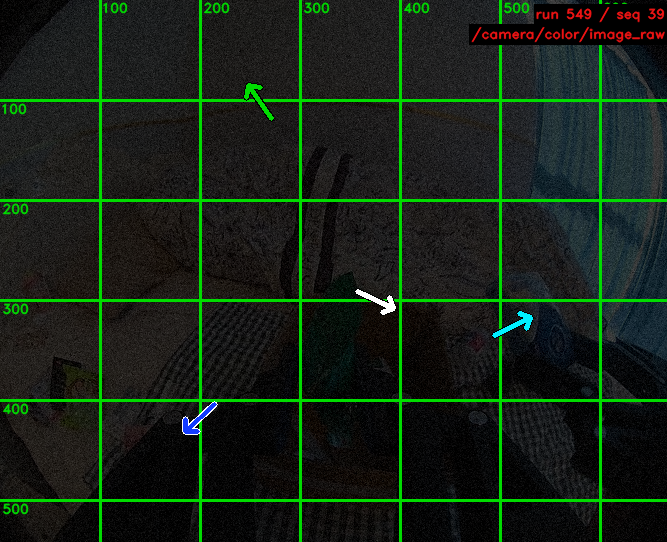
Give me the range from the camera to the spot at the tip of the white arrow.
~40.0cm
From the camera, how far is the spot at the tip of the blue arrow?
~6.2cm
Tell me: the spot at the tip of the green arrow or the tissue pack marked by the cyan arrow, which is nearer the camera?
the tissue pack marked by the cyan arrow
